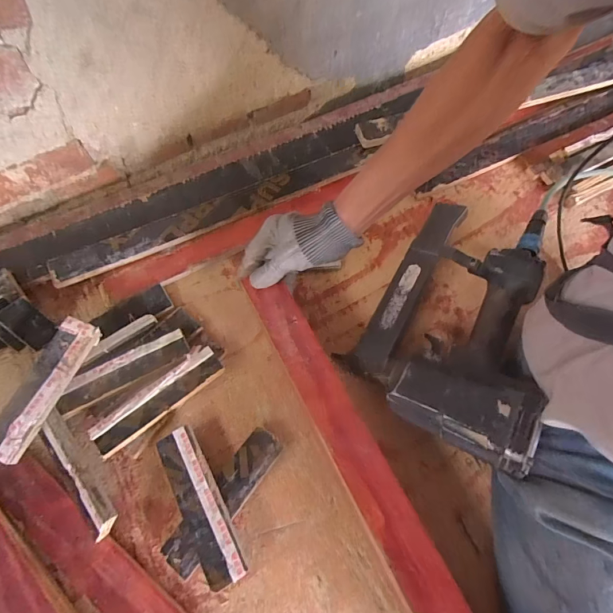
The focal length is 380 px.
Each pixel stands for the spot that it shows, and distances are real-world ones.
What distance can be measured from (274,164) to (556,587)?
2.117ft

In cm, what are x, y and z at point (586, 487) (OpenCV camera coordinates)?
(26.2, 16.9, 35.4)

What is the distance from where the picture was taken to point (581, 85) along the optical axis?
70.8 cm

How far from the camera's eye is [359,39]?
0.667 m

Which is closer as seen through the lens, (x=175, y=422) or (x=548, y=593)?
(x=548, y=593)

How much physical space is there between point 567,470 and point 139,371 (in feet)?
1.568

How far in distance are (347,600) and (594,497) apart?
0.864 feet

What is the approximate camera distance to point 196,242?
0.564 m

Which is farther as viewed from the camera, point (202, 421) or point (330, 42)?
point (330, 42)

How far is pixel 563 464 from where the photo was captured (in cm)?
37.1

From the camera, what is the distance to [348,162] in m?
0.626

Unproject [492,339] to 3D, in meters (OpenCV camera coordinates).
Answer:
(0.214, 0.038, 0.432)

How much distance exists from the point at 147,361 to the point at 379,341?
0.961 ft

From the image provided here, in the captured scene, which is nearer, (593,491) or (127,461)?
(593,491)

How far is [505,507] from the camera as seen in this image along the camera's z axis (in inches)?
16.14

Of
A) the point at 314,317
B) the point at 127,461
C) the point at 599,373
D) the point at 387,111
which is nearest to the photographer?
the point at 599,373

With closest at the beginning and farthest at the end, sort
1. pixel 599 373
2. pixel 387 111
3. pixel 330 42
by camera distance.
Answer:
pixel 599 373
pixel 330 42
pixel 387 111

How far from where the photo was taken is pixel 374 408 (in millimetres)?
480

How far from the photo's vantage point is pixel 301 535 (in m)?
0.425

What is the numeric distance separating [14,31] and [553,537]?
0.778 m

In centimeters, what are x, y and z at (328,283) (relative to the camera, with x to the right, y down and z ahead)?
(3.2, -3.4, 55.8)

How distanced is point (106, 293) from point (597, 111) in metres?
0.914

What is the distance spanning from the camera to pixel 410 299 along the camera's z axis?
510mm
